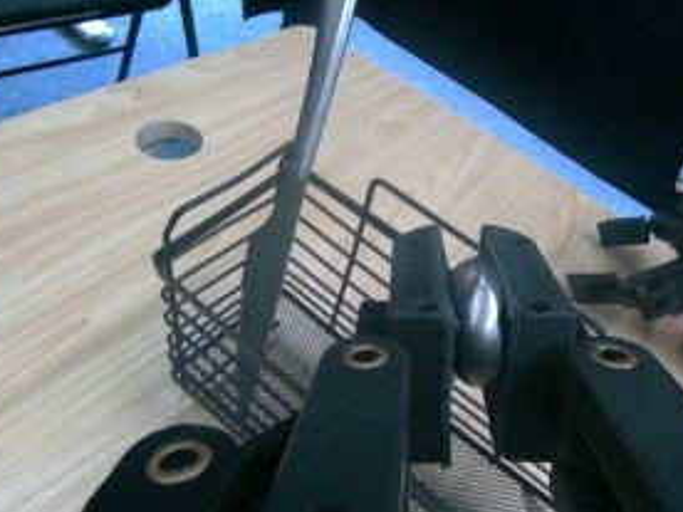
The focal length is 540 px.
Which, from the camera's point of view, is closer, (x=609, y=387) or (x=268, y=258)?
(x=609, y=387)

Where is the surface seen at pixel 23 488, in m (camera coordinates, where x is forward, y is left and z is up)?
(0.270, 0.147, -0.109)

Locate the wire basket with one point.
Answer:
(167, 260)

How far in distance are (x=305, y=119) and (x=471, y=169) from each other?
286 millimetres

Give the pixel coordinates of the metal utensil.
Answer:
(478, 322)

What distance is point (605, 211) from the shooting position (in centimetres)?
48.9

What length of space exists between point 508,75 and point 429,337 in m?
1.40

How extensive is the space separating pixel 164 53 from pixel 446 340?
1721 mm

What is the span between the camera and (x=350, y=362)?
72 mm

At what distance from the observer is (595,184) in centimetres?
128.2

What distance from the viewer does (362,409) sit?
6.2 cm

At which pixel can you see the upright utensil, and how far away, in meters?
(295,166), 0.244 meters

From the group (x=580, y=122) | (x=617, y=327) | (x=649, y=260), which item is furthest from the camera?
(x=580, y=122)

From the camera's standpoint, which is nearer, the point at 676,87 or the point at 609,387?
the point at 609,387

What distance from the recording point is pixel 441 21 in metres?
1.41

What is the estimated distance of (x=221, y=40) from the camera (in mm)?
1688

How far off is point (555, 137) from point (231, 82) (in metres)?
1.03

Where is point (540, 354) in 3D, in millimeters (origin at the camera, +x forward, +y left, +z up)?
(77, -30, -15)

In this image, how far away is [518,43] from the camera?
1.27 m

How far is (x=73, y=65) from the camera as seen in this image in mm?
1470
